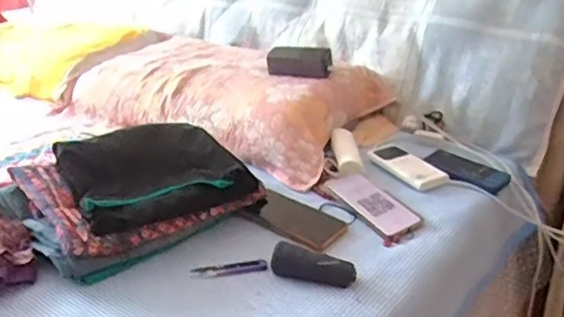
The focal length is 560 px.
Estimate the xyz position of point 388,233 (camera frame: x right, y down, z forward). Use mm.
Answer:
(159, 112, 828)

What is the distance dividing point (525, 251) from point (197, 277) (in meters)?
0.65

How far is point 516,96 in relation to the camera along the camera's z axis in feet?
3.47

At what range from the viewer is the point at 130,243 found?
2.383 feet

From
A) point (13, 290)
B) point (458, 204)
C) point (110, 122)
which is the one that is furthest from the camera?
point (110, 122)

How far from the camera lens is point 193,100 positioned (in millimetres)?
1105

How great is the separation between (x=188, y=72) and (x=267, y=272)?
0.59 m

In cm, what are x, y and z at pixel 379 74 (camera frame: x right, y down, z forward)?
(21.2, -18.4, 121.3)

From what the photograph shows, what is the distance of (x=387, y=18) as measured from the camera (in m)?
1.24

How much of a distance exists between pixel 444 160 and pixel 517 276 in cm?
26.3

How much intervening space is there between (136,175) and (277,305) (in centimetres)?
29.7

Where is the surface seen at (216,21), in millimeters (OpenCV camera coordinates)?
(-180, -377, 1528)

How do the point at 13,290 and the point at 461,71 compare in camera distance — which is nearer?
the point at 13,290

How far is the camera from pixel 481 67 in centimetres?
112.7

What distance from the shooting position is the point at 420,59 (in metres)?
1.17

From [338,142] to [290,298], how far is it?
425mm

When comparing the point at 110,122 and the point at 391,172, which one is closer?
the point at 391,172

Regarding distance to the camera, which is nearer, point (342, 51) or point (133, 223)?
point (133, 223)

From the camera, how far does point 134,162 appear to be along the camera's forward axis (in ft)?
2.72

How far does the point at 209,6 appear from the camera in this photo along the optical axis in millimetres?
1551

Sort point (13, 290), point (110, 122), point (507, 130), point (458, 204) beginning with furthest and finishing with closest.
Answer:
1. point (110, 122)
2. point (507, 130)
3. point (458, 204)
4. point (13, 290)

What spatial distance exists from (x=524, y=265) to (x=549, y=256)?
0.05 metres

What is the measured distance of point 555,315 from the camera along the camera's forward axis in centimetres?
99.5
